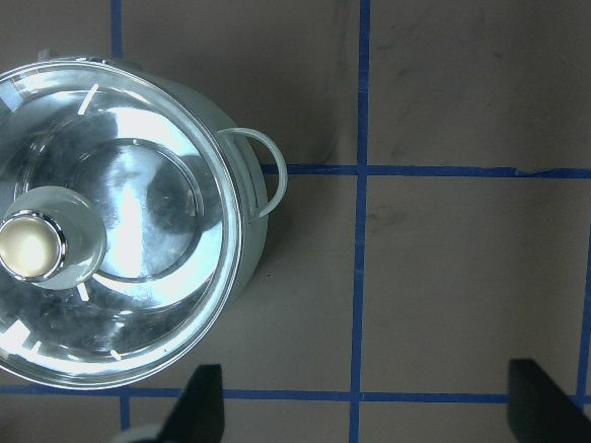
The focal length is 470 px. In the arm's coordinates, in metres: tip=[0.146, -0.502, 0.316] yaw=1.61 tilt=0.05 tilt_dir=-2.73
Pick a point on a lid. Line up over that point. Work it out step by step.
Lid: pixel (91, 129)
Spot straight below the gripper: (345, 241)
Error right in the picture: about -0.215 m
Error up in the picture: about 0.110 m
Picture right, in the arm's axes = (cos(yaw), sin(yaw)) = (cos(1.61), sin(1.61)) = (-0.039, 0.999)
Picture up, in the arm's axes = (-sin(yaw), cos(yaw)) = (-0.999, -0.039)
Move = error right * picture right + error up * picture up = -0.215 * (-0.039, 0.999) + 0.110 * (-0.999, -0.039) = (-0.102, -0.219) m
New position = tip + move = (0.146, -0.502) + (-0.102, -0.219) = (0.044, -0.721) m
Length of the move = sqrt((-0.102)^2 + (-0.219)^2) = 0.242 m
Already lined up (within 0.02 m)? 0.242 >= 0.02, so no
